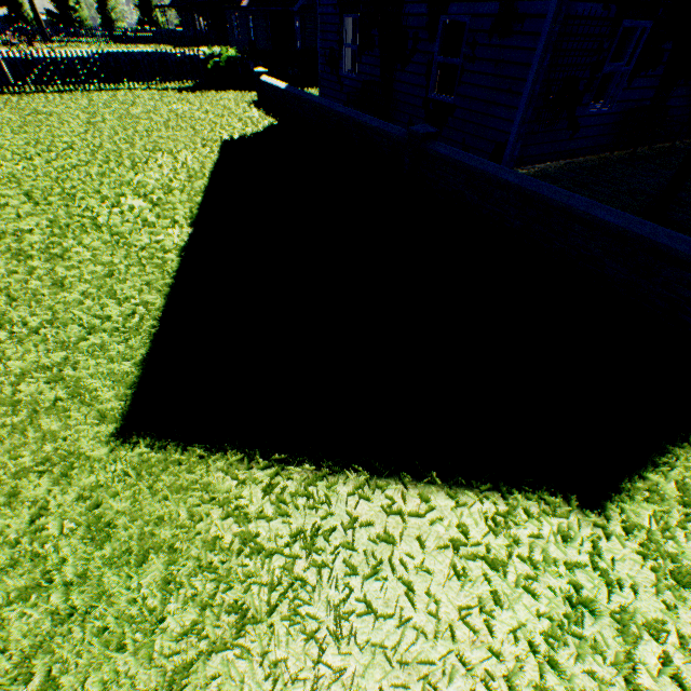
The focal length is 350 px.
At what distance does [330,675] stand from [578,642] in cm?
136

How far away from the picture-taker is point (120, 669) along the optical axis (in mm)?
1747

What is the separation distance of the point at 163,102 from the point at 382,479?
16607 mm

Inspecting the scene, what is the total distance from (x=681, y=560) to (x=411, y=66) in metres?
11.5

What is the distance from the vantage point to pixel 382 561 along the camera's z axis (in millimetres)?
2152

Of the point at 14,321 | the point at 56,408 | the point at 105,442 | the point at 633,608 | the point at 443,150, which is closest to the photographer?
the point at 633,608

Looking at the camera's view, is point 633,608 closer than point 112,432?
Yes

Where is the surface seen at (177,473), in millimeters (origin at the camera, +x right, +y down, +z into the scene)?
(-1214, 925, 2498)

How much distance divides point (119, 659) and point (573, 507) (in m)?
2.85

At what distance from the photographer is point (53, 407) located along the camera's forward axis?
9.36 ft

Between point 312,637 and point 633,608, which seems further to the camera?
point 633,608

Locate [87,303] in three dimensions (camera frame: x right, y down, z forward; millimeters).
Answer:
(-2895, -467, 3885)

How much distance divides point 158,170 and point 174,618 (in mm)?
8337

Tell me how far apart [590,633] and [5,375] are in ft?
15.6

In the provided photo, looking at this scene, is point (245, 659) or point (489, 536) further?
point (489, 536)

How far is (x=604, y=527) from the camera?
2318mm

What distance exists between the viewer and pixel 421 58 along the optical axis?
29.7ft

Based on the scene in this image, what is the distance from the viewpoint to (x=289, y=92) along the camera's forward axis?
424 inches

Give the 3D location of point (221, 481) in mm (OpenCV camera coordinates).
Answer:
(-875, 959, 2445)

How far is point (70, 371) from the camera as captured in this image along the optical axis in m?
3.12

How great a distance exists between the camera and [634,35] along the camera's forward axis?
7.58m

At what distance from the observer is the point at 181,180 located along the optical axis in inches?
272

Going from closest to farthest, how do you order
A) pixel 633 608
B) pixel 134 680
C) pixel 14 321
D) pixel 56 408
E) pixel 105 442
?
pixel 134 680, pixel 633 608, pixel 105 442, pixel 56 408, pixel 14 321
